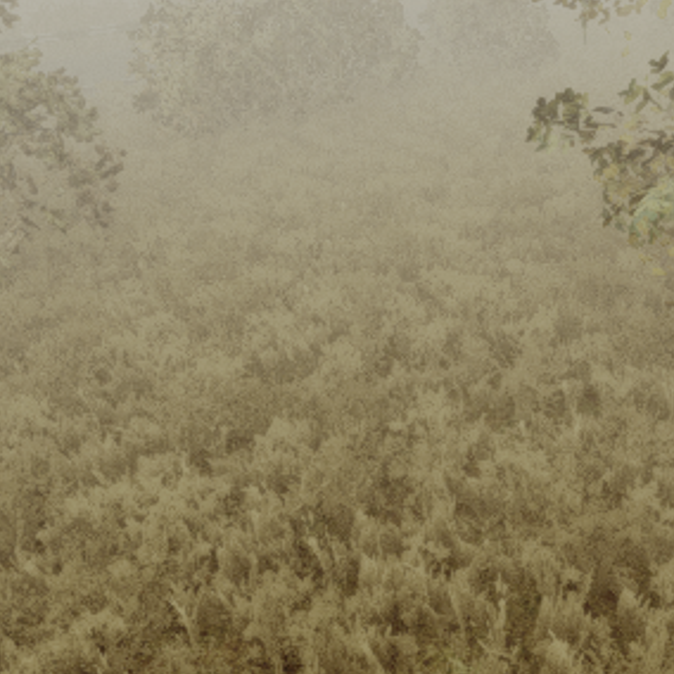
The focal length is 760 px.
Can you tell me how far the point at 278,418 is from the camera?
596 centimetres

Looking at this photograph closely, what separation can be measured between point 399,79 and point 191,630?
14.8 meters

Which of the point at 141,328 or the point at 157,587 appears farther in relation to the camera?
the point at 141,328

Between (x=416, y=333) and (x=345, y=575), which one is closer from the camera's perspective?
(x=345, y=575)

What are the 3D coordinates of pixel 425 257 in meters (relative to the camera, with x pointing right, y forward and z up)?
(1.06, 8.62, 0.93)

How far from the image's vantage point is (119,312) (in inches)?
333

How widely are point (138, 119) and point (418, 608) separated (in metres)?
14.1

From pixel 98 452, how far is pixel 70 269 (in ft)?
13.0

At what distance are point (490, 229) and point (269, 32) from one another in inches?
316

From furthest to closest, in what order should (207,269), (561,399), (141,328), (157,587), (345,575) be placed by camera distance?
1. (207,269)
2. (141,328)
3. (561,399)
4. (345,575)
5. (157,587)

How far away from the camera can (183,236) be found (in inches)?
382

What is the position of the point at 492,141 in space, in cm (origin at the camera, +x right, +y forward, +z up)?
(261, 1219, 326)

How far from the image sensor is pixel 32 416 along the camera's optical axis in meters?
6.71

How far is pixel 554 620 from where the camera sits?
4.23 m

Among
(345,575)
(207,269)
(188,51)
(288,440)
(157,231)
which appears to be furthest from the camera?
(188,51)

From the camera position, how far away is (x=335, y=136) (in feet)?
46.5

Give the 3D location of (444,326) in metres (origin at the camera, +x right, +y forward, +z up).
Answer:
(1.02, 6.90, 0.11)

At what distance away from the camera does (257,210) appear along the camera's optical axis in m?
10.8

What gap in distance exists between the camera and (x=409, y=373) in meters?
6.68

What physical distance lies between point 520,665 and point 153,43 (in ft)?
44.7

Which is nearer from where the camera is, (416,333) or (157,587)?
(157,587)

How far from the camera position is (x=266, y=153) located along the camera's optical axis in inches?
513

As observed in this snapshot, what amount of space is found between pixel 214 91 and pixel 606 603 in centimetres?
1298
